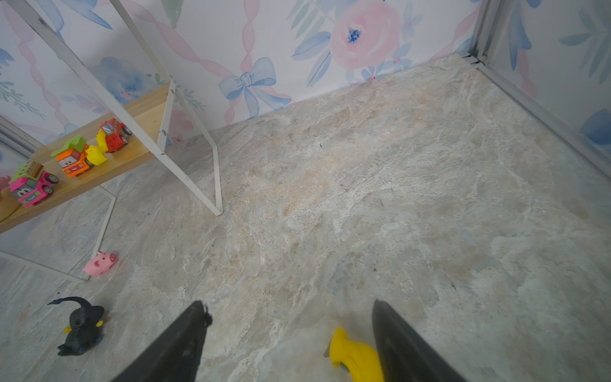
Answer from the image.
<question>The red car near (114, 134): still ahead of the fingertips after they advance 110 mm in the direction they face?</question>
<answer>Yes.</answer>
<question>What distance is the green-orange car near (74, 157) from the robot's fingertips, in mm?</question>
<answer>345 mm.</answer>
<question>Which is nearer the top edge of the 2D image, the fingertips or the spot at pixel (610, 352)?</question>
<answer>The fingertips.</answer>
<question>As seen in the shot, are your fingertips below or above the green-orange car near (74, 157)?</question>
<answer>Below.</answer>
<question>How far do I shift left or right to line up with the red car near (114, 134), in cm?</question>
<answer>23.0 cm to the left.</answer>
